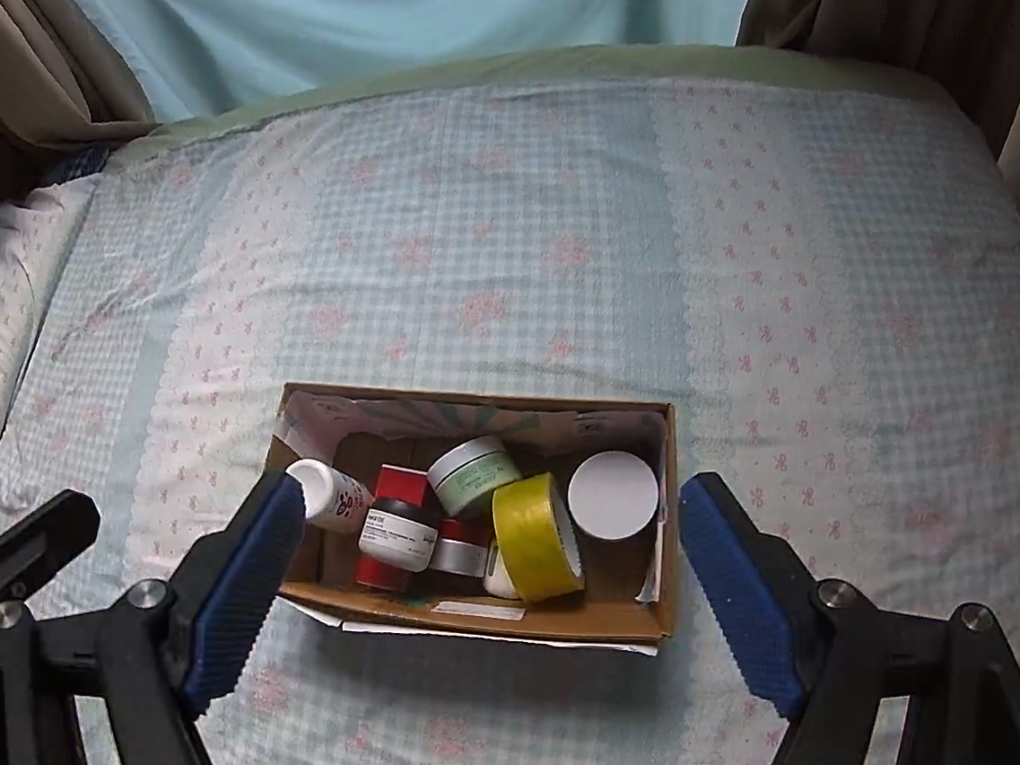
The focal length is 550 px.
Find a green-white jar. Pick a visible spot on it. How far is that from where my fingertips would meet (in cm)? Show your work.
Where the fingertips would meet: pixel (490, 488), depth ≈ 12.9 cm
Green-white jar: pixel (475, 476), depth ≈ 41.3 cm
Ahead = object depth − fingertip depth = 41.3 − 12.9 = 28.4 cm
Right of the fingertips ≈ -1.0 cm
Down from the fingertips ≈ 7.0 cm
Total distance = √(ahead² + right² + down²) = √(28.4² + (-1.0)² + 7.0²) = 29.3 cm
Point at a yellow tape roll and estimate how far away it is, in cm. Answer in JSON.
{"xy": [536, 534], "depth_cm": 35.9}
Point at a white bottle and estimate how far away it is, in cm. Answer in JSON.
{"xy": [329, 494], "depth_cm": 38.5}
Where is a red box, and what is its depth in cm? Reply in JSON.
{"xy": [401, 485], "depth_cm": 44.6}
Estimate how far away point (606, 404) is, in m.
0.384
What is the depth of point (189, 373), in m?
0.599
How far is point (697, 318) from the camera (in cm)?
49.5
